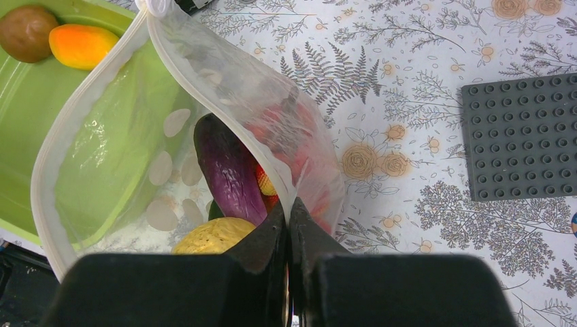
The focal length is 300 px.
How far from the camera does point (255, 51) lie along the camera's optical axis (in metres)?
0.397

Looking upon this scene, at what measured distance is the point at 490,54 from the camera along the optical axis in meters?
0.347

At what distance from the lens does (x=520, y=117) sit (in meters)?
0.307

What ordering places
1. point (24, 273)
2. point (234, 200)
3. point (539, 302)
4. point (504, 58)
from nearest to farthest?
1. point (234, 200)
2. point (539, 302)
3. point (504, 58)
4. point (24, 273)

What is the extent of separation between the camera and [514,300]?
0.992 ft

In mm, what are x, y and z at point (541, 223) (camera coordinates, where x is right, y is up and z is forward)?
(267, -61, 310)

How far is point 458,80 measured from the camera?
348 mm

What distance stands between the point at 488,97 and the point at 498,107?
14 millimetres

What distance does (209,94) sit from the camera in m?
0.136

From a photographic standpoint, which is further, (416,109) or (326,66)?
(326,66)

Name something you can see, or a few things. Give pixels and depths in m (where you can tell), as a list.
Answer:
- purple eggplant (228, 174): 0.253 m
- orange fruit (81, 46): 0.382 m
- zipper (71, 116)
- pale yellow fruit (214, 238): 0.191 m
- zip-top bag (116, 150)

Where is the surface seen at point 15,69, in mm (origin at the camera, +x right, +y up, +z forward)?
(-424, 150, 448)

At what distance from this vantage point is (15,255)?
403 millimetres

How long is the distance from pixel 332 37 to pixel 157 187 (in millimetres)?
289

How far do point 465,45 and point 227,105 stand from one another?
13.59 inches

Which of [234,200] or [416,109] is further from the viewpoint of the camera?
[416,109]

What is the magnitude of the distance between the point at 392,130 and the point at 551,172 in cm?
16.4

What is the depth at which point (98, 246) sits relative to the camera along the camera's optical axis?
317 mm
